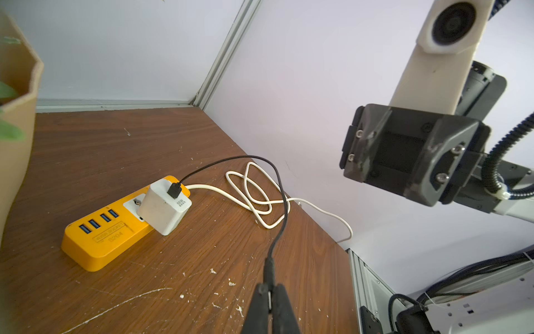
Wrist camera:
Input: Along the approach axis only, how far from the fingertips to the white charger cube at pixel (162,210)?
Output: 13.2 centimetres
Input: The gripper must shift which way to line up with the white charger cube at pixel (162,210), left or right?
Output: left
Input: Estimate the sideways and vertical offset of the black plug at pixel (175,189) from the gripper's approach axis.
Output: left: 11.5 centimetres / down: 2.7 centimetres
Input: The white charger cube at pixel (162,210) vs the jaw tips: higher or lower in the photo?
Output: higher
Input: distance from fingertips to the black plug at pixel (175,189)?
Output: 18.5 centimetres
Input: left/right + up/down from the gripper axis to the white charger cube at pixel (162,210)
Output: left: 13.2 centimetres / down: 4.9 centimetres
